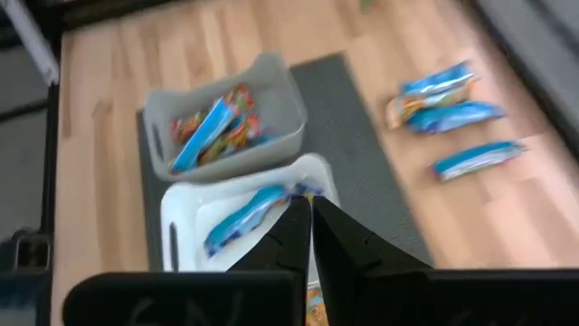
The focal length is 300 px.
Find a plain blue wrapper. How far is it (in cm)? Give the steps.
Location: (435, 120)
Endpoints: (409, 125), (499, 109)
Size in pixels = √((499 - 409)² + (125 - 109)²) = 91 px
Real size ≈ 12.5 cm
Depth = focal length × real size / size in pixels = 300 × 12.5 / 91 = 41.2 cm
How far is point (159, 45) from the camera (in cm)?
53.4
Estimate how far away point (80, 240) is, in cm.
41.3
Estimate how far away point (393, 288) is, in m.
0.047
